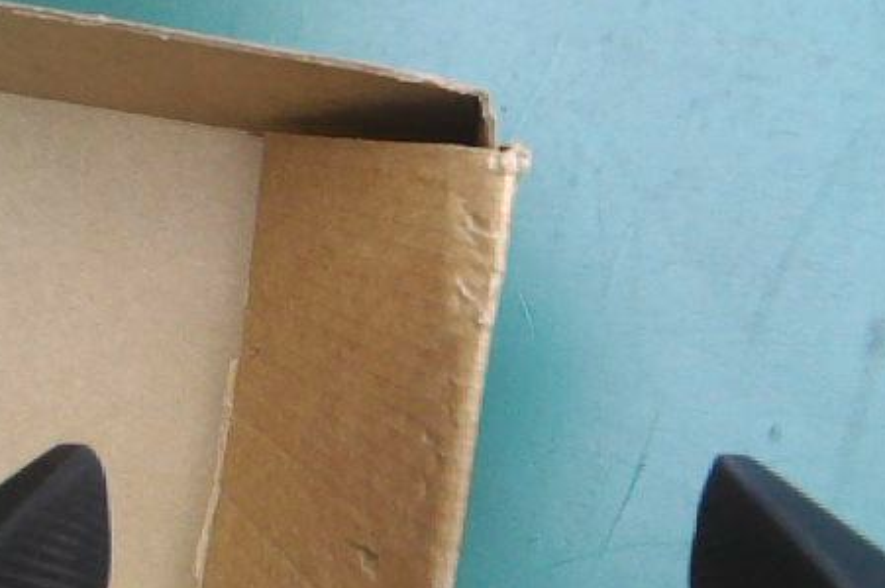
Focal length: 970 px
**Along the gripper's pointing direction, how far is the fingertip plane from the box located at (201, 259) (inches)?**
5.6 in

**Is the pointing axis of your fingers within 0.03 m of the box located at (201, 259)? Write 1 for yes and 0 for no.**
0

